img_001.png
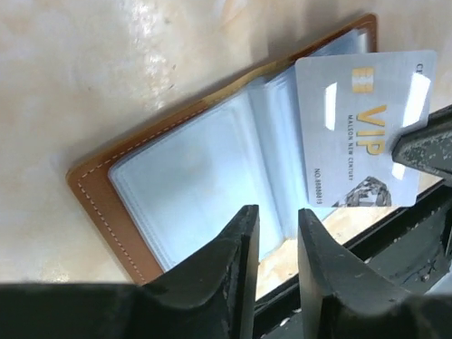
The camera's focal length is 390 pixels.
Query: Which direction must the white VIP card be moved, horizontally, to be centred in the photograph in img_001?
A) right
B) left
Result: B) left
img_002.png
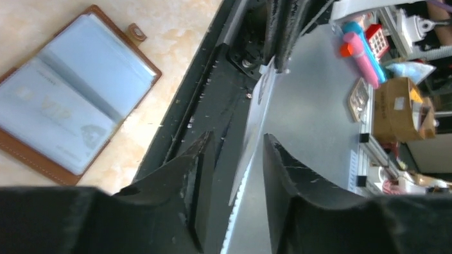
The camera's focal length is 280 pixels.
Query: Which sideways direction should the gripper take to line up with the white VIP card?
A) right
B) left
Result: B) left
